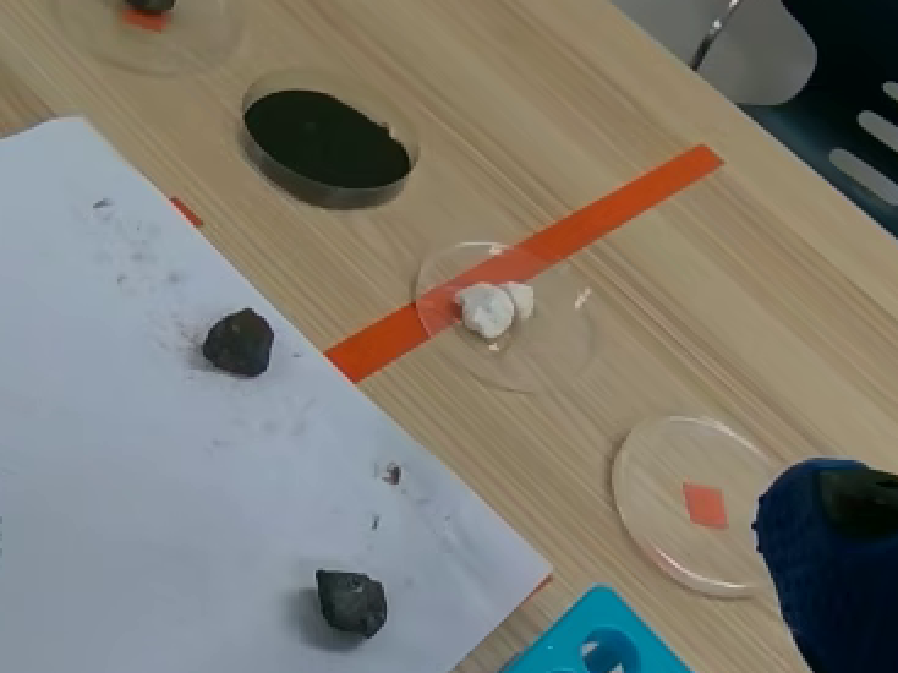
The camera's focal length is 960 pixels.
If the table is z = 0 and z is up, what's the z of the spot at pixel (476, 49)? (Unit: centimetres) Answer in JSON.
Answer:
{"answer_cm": 0.0}
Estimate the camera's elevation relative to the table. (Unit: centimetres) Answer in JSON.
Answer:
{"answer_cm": 31.4}
